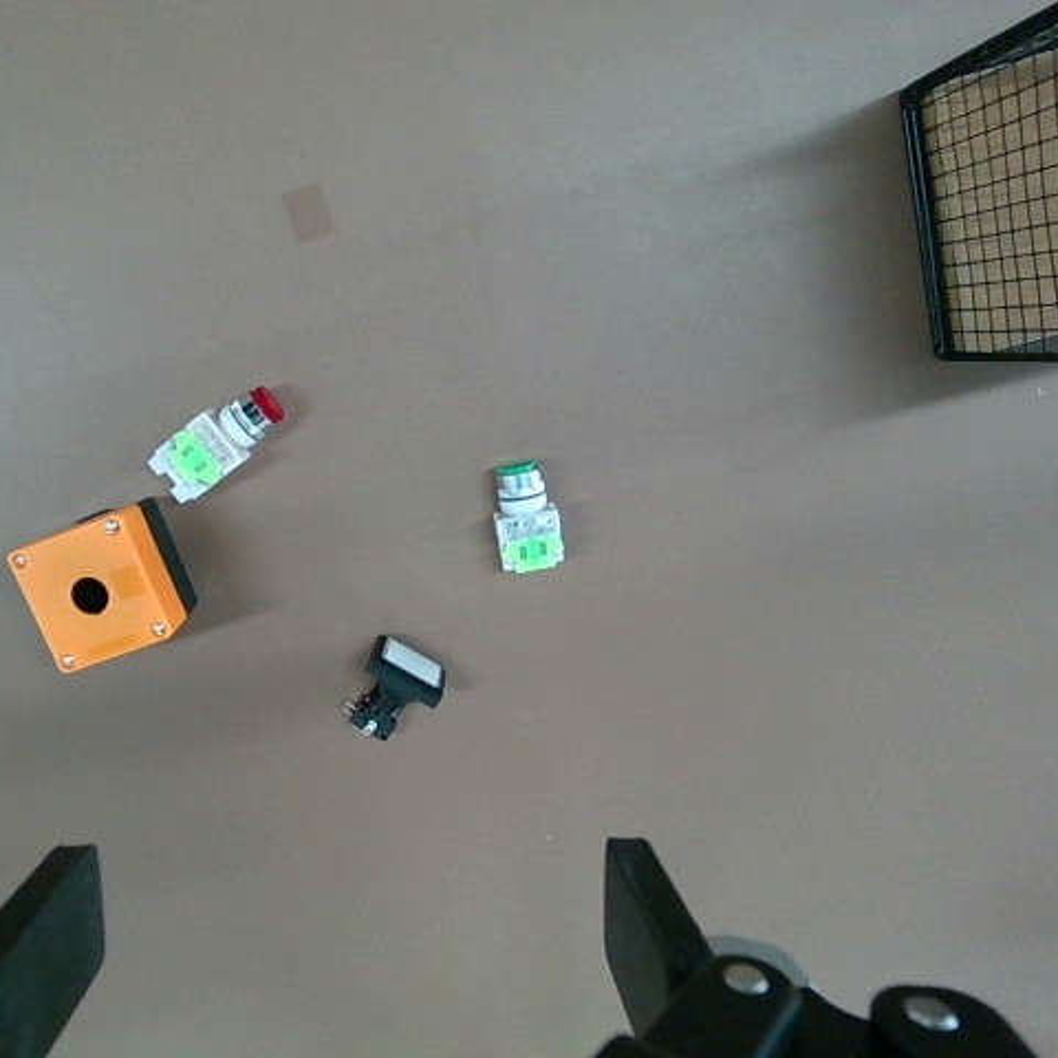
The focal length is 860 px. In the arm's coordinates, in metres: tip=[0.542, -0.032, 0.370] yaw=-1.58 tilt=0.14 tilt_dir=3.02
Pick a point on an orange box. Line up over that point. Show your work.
Orange box: at (104, 585)
Going straight down, the gripper lands at: (405, 501)
Offset right in the picture ≈ -0.169 m
Offset up in the picture ≈ -0.035 m
Picture right, in the arm's axes = (cos(yaw), sin(yaw)) = (cos(-1.58), sin(-1.58)) = (-0.009, -1.000)
Picture up, in the arm's axes = (-sin(yaw), cos(yaw)) = (1.000, -0.009)
Move = offset right × picture right + offset up × picture up = -0.169 × (-0.009, -1.000) + (-0.035) × (1.000, -0.009) = (-0.033, 0.169) m
New position = tip + move = (0.542, -0.032) + (-0.033, 0.169) = (0.509, 0.137) m
Length of the move = √((-0.033)² + 0.169²) = 0.172 m
Lined up before moving (within 0.02 m)? 0.172 ≥ 0.02, so no
